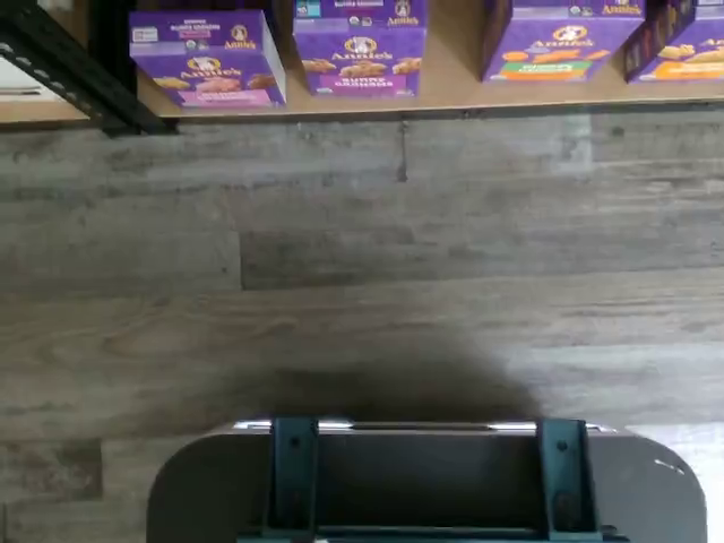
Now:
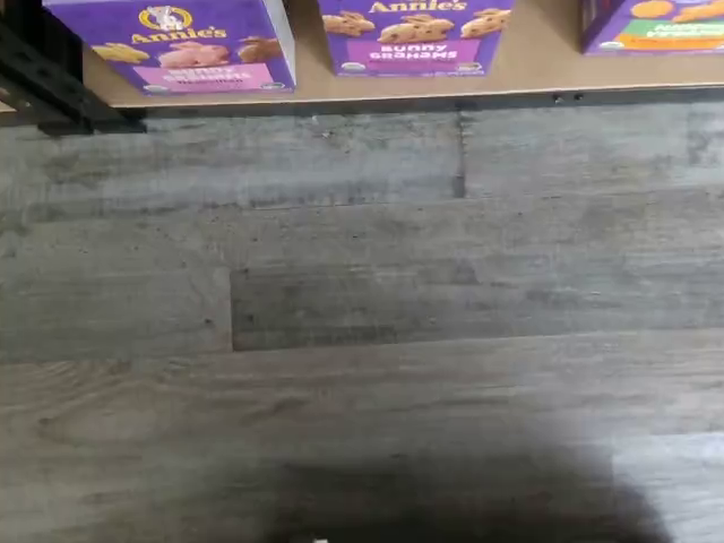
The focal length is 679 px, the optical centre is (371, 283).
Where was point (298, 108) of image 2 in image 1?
[287, 118]
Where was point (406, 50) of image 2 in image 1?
[359, 81]
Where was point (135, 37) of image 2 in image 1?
[182, 74]
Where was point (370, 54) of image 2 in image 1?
[335, 83]
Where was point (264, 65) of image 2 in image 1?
[264, 90]
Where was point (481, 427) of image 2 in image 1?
[415, 343]
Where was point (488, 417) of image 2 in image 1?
[420, 336]
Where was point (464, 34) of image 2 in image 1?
[395, 72]
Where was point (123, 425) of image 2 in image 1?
[163, 343]
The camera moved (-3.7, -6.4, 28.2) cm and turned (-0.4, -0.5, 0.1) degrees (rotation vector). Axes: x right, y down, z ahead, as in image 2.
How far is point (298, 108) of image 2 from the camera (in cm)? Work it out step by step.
Same point in image 1: (287, 118)
Lens distortion: small
Without the rotation = (287, 118) rotated by (0.4, 0.5, -0.1) degrees = (293, 113)
Parallax in x = 293 - 298 = -5 px, too small to triangulate
Depth ≈ 67.5 cm
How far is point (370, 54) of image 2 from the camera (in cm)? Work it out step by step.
Same point in image 1: (335, 83)
Lens distortion: small
Without the rotation = (335, 83) rotated by (0.4, 0.5, -0.1) degrees = (341, 78)
Parallax in x = 341 - 370 = -29 px
Pixels from centre = 341 - 371 = -30 px
Depth = (focal length × move right - pixels from centre × move ahead) / parallax = (679 × (-3.7) - (-30) × 28.2) / (-29) = (-2512.3 - (-846)) / (-29) = -1666.3 / (-29) = 57.5 cm
